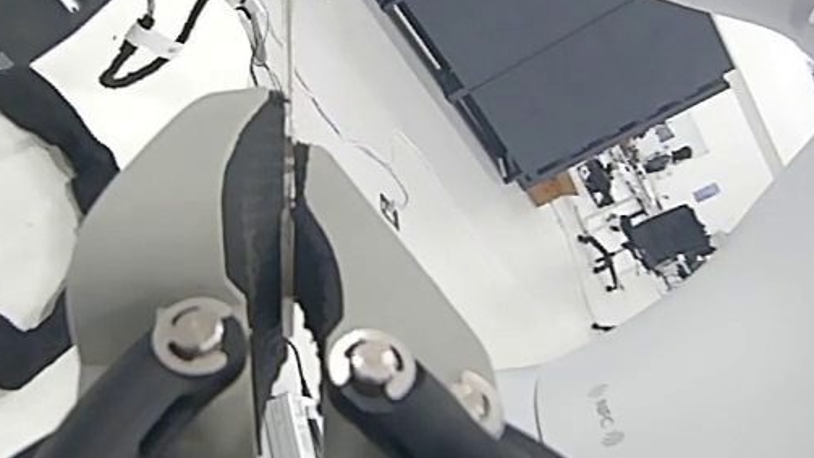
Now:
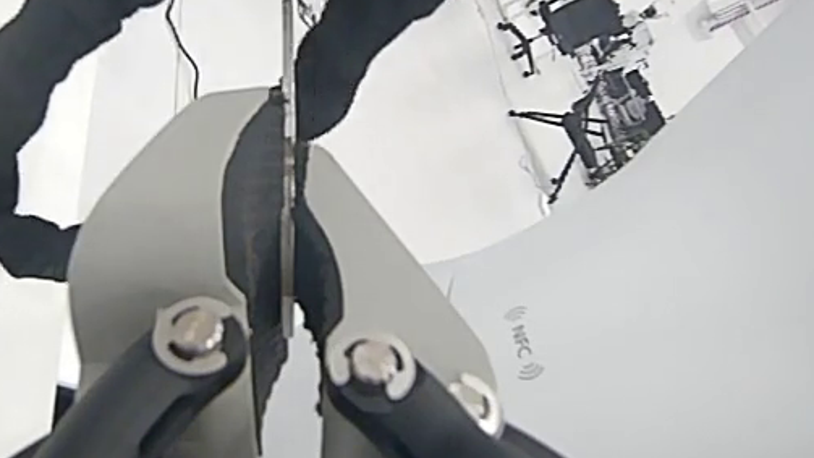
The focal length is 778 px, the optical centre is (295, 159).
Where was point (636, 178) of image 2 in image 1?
[699, 278]
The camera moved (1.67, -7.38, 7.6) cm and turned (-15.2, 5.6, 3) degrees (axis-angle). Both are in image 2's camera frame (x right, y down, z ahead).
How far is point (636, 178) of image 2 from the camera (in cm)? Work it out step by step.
Match in image 1: (699, 278)
Lens distortion: small
With the camera's turn undone = (699, 278) rotated by (15.2, -5.6, -3) degrees = (606, 51)
Parallax in y = 51 - 178 = -127 px
Pixels from centre = 51 - 159 = -108 px
Depth = (focal length * move down - pixels from centre * move ahead) / parallax = (778 * (-7.38) - (-108) * 7.6) / (-127) = (-5741.64 - (-820.8)) / (-127) = -4920.84 / (-127) = 38.7 cm
